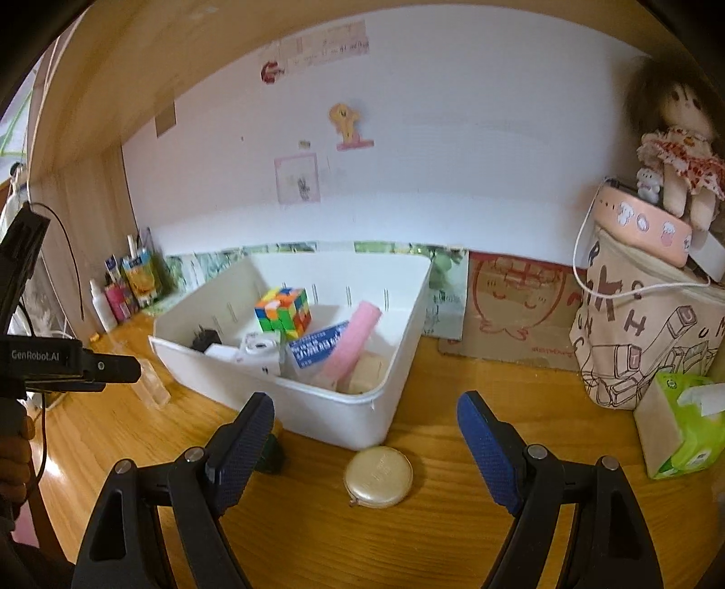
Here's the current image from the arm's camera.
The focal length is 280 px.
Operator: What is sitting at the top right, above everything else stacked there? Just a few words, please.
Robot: A doll with dark hair
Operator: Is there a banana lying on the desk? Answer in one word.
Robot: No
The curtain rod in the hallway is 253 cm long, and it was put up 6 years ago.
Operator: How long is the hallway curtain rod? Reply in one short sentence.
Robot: The hallway curtain rod is 253 cm long.
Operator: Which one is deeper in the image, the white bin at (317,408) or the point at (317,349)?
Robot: the point at (317,349)
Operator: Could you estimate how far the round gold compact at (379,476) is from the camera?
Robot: 18.2 centimetres
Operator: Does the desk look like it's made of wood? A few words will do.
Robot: Yes, it looks wooden.
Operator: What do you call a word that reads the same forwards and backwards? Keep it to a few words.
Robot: A palindrome
